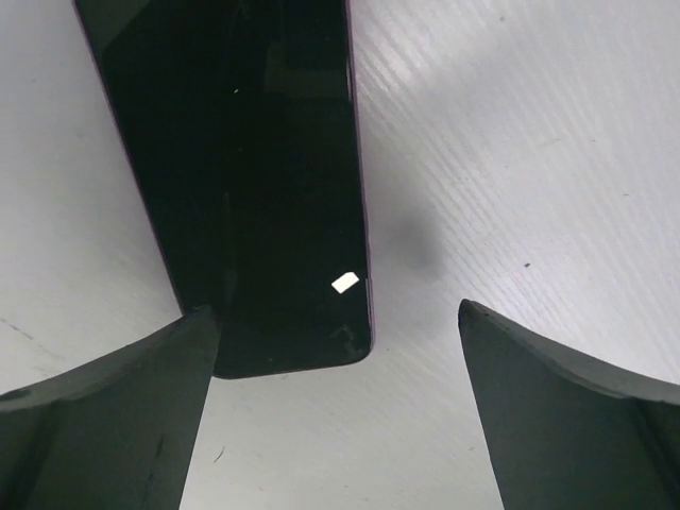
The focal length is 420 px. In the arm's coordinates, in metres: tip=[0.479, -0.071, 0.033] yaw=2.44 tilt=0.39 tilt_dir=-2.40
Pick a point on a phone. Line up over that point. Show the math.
Phone: pixel (244, 159)
Spot straight below the gripper: (336, 296)
Gap right in the picture ≈ -0.028 m
Gap up in the picture ≈ 0.053 m
Picture right, in the arm's axes = (cos(yaw), sin(yaw)) = (cos(2.44), sin(2.44)) = (-0.764, 0.645)
Picture up, in the arm's axes = (-sin(yaw), cos(yaw)) = (-0.645, -0.764)
Move = gap right · picture right + gap up · picture up = -0.028 · (-0.764, 0.645) + 0.053 · (-0.645, -0.764) = (-0.013, -0.059) m
Target = tip + move = (0.479, -0.071) + (-0.013, -0.059) = (0.466, -0.130) m
Length of the move = √((-0.013)² + (-0.059)²) = 0.060 m
Lined up before the move (within 0.02 m)? 0.060 ≥ 0.02, so no
